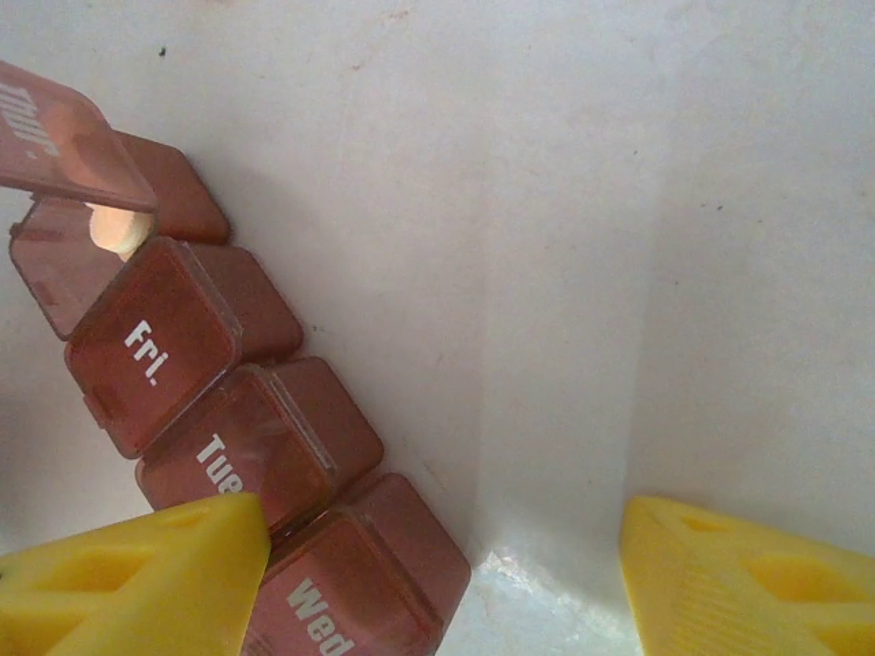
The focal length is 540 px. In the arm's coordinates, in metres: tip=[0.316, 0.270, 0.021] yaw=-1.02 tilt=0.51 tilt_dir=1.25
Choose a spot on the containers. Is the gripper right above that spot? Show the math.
Containers: pixel (205, 410)
Going straight down, the gripper lands at: (455, 504)
Error right in the picture ≈ -0.036 m
Error up in the picture ≈ 0.020 m
Picture right, in the arm's axes = (cos(yaw), sin(yaw)) = (cos(-1.02), sin(-1.02)) = (0.523, -0.852)
Picture up, in the arm's axes = (-sin(yaw), cos(yaw)) = (0.852, 0.523)
Move = error right × picture right + error up × picture up = -0.036 × (0.523, -0.852) + 0.020 × (0.852, 0.523) = (-0.002, 0.041) m
New position = tip + move = (0.316, 0.270) + (-0.002, 0.041) = (0.314, 0.311) m
Distance to move = √((-0.002)² + 0.041²) = 0.041 m
Lined up (within 0.02 m)? 0.041 ≥ 0.02, so no
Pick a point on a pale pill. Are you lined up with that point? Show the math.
Pale pill: pixel (116, 230)
Going straight down, the gripper lands at: (455, 504)
Error right in the picture ≈ -0.055 m
Error up in the picture ≈ 0.050 m
Picture right, in the arm's axes = (cos(yaw), sin(yaw)) = (cos(-1.02), sin(-1.02)) = (0.523, -0.852)
Picture up, in the arm's axes = (-sin(yaw), cos(yaw)) = (0.852, 0.523)
Move = error right × picture right + error up × picture up = -0.055 × (0.523, -0.852) + 0.050 × (0.852, 0.523) = (0.014, 0.073) m
New position = tip + move = (0.316, 0.270) + (0.014, 0.073) = (0.330, 0.343) m
Distance to move = √(0.014² + 0.073²) = 0.074 m
Lined up (within 0.02 m)? 0.074 ≥ 0.02, so no
